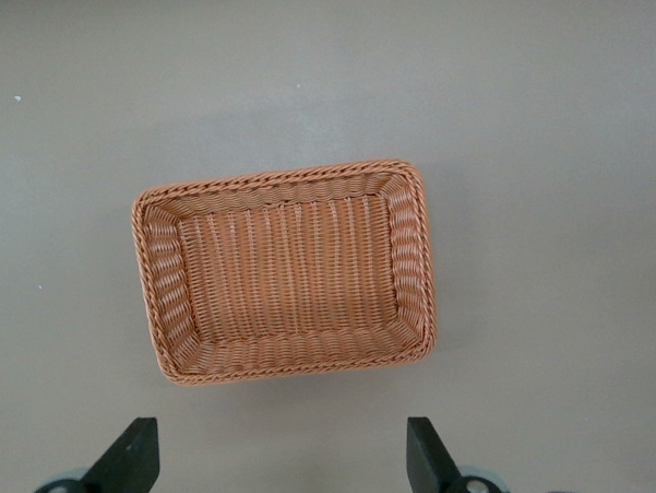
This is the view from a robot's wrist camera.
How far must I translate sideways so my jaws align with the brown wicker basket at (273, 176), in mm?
33 millimeters left
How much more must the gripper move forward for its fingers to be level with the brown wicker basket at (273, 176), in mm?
approx. 336 millimeters
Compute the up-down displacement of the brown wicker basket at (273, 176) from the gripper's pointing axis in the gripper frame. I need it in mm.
137 millimeters up
